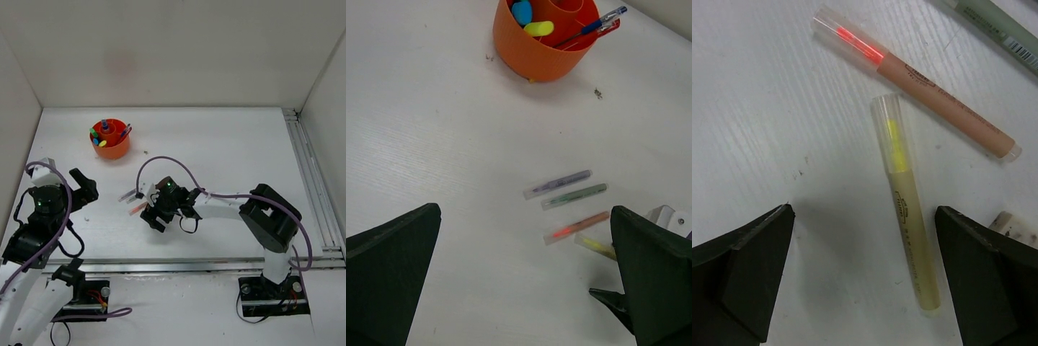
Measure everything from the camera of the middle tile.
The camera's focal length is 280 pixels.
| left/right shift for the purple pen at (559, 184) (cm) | right by 4.1 |
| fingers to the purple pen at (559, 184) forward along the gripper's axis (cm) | 17.4 |
